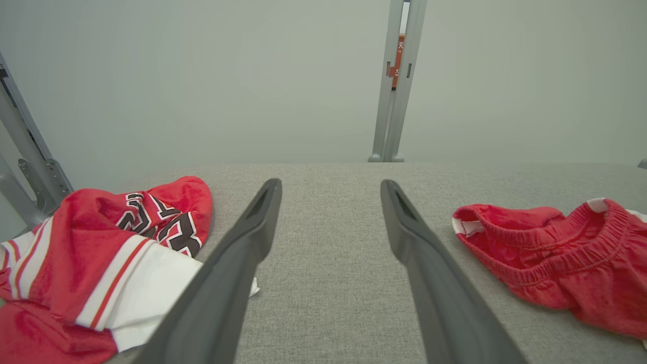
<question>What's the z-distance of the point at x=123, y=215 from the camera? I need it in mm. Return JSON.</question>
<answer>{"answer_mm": 231}</answer>
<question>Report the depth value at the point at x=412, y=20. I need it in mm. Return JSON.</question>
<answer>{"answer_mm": 573}</answer>
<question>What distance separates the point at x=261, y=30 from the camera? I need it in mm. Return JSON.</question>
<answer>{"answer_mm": 574}</answer>
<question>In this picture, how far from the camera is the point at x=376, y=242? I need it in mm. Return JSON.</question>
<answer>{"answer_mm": 264}</answer>
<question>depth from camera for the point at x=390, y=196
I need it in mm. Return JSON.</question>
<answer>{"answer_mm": 98}</answer>
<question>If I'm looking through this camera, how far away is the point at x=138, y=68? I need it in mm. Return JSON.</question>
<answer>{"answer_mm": 600}</answer>
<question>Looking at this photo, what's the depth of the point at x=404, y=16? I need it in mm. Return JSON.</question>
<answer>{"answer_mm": 573}</answer>
